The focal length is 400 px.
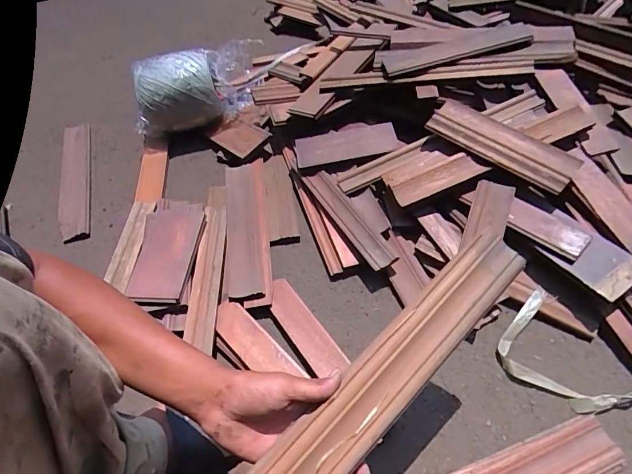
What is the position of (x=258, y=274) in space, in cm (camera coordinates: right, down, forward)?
(-10.3, 6.7, 72.1)

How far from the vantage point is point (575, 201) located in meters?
0.716

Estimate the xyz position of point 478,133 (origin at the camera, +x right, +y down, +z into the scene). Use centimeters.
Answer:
(31.4, -20.0, 77.7)

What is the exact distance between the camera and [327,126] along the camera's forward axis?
930mm

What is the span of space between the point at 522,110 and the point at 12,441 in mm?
920

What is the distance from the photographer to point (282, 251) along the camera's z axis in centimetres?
81.8

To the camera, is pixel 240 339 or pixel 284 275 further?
pixel 284 275

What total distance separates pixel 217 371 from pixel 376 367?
0.520 feet

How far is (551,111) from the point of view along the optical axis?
786 millimetres

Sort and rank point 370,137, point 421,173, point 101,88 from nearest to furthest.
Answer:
point 421,173, point 370,137, point 101,88

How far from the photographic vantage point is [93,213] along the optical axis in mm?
922

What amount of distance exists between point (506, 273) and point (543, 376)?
0.287m

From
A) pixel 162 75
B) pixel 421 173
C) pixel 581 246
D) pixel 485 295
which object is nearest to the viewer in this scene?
pixel 485 295

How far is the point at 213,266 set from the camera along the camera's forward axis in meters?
0.726

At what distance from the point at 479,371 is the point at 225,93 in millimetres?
904

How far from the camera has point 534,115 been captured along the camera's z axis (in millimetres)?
780

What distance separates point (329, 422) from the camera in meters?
0.382

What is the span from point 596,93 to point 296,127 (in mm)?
734

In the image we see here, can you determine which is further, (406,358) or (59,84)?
(59,84)

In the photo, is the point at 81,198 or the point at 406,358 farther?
the point at 81,198

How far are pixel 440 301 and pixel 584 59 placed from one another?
809 mm

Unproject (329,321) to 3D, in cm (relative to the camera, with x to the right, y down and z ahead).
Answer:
(2.4, 14.8, 70.5)

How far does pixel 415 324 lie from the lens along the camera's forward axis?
41.1cm
